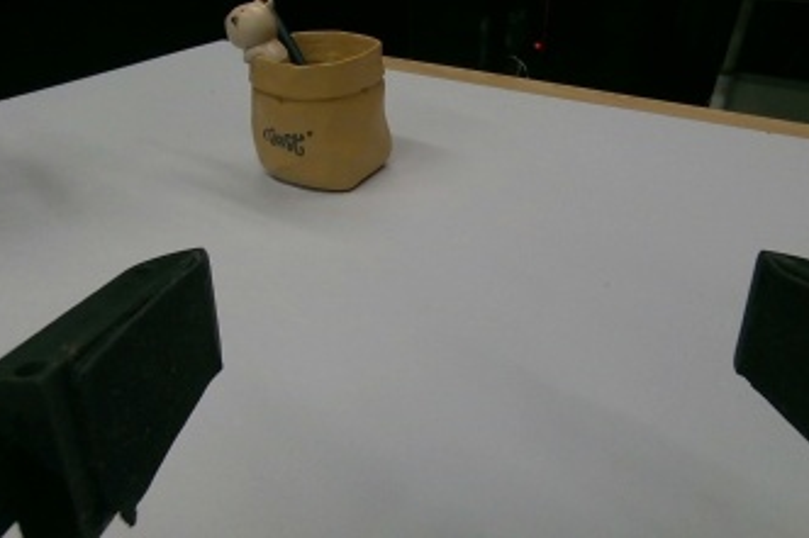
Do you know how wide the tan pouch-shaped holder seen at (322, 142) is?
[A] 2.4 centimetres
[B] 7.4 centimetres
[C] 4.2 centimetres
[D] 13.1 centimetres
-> B
